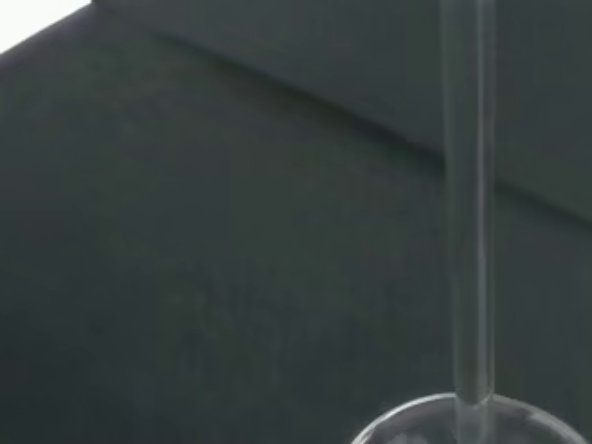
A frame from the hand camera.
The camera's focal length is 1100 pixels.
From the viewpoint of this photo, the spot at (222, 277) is 46 cm away.
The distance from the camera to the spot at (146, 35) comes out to 60 cm.
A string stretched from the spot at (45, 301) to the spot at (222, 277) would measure 7 cm.
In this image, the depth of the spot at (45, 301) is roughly 45 cm.
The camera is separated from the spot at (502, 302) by 44 cm.
